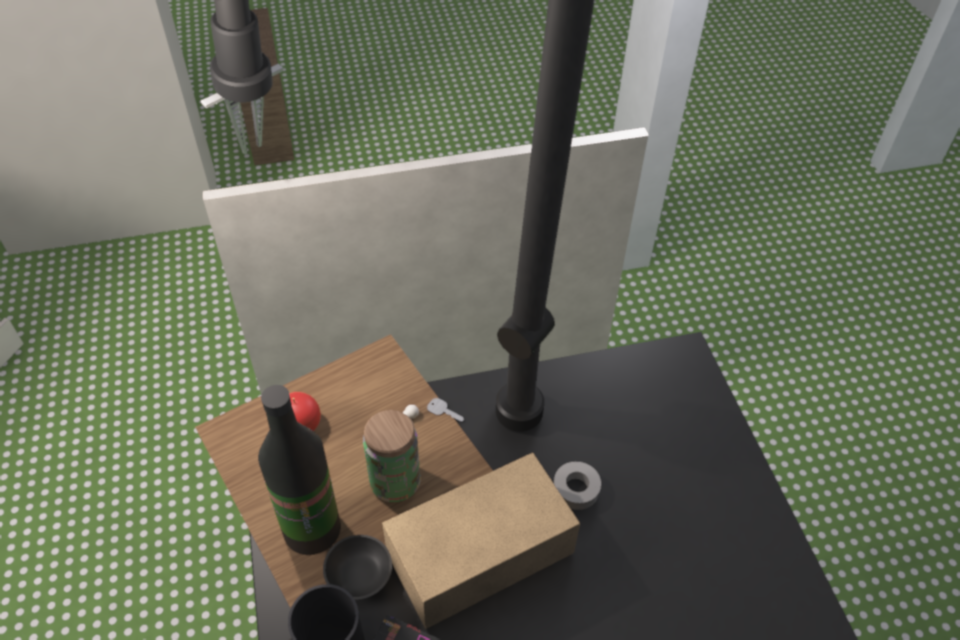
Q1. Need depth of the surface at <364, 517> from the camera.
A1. Maybe 120.2 centimetres.

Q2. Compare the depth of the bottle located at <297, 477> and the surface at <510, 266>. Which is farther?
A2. Probably the surface at <510, 266>.

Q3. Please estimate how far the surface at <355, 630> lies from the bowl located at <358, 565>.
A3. Looks like 15.4 centimetres.

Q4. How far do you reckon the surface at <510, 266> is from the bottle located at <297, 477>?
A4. Roughly 77.1 centimetres.

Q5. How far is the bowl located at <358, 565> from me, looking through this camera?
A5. It's 115.4 centimetres away.

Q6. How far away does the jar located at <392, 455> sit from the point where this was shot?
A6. Around 112.6 centimetres.

